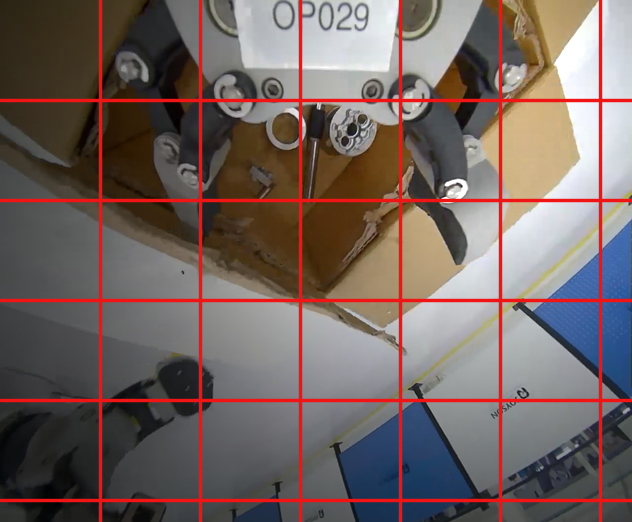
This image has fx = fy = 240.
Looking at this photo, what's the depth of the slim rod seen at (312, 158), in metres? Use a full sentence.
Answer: Looking through the camera, the slim rod seen at (312, 158) is about 0.32 metres away.
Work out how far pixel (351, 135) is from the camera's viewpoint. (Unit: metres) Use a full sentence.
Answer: Along the camera's viewing axis, pixel (351, 135) is 0.28 metres out.
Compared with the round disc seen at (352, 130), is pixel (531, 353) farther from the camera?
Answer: yes
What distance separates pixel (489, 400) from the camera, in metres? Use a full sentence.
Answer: Along the camera's viewing axis, pixel (489, 400) is 2.14 metres out.
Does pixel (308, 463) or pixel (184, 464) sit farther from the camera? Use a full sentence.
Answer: Of the two, pixel (308, 463) and pixel (184, 464), the farther is pixel (308, 463).
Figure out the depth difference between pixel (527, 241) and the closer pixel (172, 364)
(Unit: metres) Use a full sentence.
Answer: Behind pixel (172, 364), at a greater camera distance, sits pixel (527, 241), by 1.47 metres.
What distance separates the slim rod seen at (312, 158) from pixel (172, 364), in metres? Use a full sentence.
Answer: The Euclidean distance from the slim rod seen at (312, 158) to pixel (172, 364) measures 0.28 metres.
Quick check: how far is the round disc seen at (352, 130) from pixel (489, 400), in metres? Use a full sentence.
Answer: A straight line from the round disc seen at (352, 130) to pixel (489, 400) would be 2.84 metres long.
